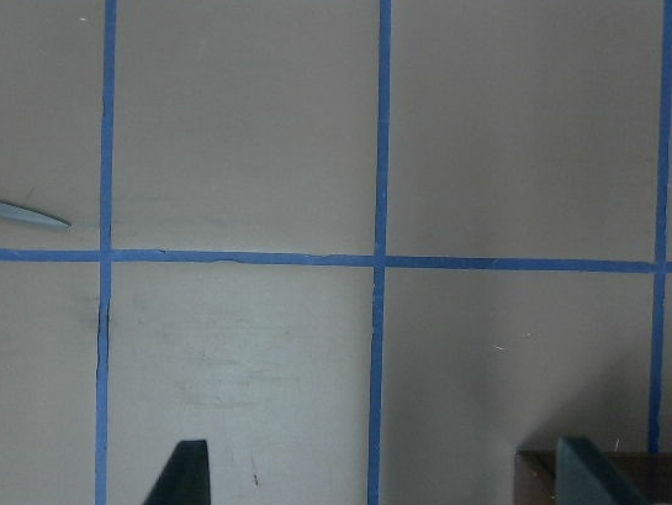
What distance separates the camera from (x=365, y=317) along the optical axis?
1.638 feet

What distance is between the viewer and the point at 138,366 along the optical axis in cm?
50.6

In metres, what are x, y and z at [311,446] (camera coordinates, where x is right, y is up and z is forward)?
(-0.022, -0.170, 0.503)

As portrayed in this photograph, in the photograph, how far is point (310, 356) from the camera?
0.501 metres

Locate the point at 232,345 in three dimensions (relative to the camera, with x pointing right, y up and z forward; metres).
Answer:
(-0.091, -0.081, 0.503)

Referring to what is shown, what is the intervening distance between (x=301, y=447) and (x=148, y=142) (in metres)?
0.300

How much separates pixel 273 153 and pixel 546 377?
0.307m

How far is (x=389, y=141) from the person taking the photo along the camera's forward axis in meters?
0.496

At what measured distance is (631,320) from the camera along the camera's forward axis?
19.41 inches

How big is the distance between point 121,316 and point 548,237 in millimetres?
380

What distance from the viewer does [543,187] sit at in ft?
1.616

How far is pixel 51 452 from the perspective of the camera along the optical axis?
510 millimetres

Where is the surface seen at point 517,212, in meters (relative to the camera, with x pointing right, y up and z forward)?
(0.157, 0.034, 0.494)

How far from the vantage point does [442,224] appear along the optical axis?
0.496 m

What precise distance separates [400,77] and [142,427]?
15.05 inches

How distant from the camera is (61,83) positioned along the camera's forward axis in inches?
19.75

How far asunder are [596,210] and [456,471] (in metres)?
0.256

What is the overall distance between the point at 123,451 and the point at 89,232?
0.196 m
